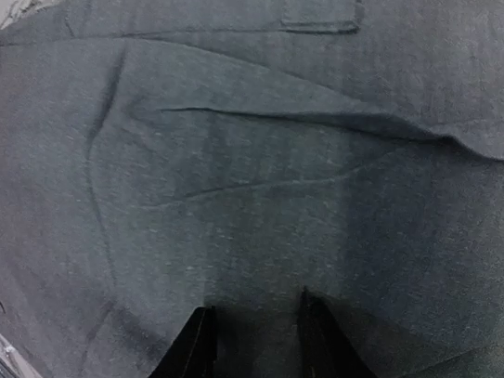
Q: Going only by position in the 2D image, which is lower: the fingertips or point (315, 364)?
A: point (315, 364)
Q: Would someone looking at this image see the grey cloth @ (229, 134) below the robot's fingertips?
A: no
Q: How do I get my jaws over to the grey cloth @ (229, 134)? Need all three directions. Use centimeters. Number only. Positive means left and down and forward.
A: 0.8, -5.1, 3.1
